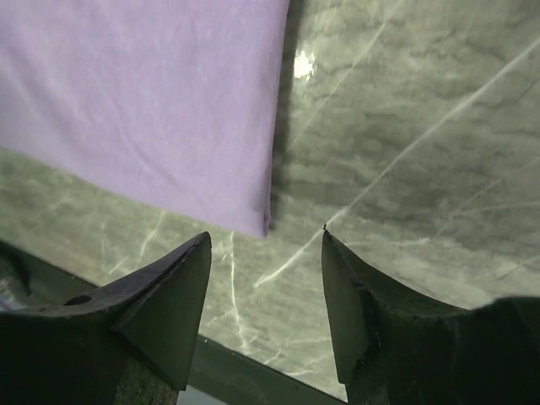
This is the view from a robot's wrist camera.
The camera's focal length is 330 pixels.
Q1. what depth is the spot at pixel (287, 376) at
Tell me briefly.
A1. 0.290 meters or so.

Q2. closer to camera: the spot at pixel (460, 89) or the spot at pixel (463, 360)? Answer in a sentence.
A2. The nearer one is the spot at pixel (463, 360).

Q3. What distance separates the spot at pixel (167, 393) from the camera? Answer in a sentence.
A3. It's roughly 0.093 meters from the lens.

